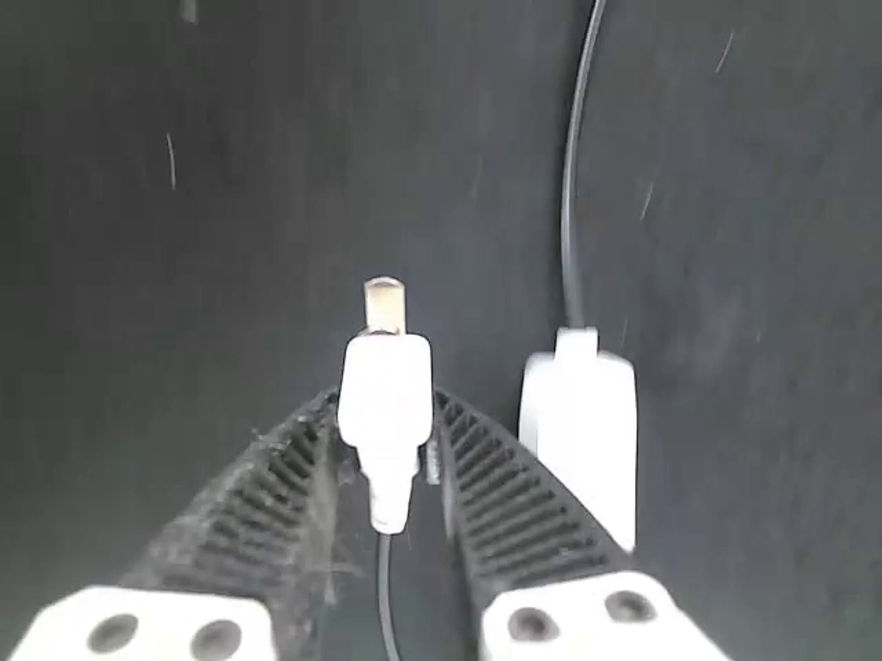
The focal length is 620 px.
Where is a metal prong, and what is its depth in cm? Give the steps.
Pixel: (383, 305)
Opposite edges: (385, 277), (385, 331)
Apparent size = 331 - 277 = 54 px
Physical size: about 1.0 cm
Distance from the camera = focal length * physical size / apparent size = 620 * 1.0 / 54 = 11.5 cm
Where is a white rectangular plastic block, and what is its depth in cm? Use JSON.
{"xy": [579, 428], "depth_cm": 17.6}
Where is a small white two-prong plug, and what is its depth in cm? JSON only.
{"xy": [386, 379], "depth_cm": 11.5}
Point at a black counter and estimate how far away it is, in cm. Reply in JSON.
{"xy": [166, 205], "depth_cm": 15.7}
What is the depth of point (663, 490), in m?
0.20
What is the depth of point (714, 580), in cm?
21.4
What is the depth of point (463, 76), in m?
0.17
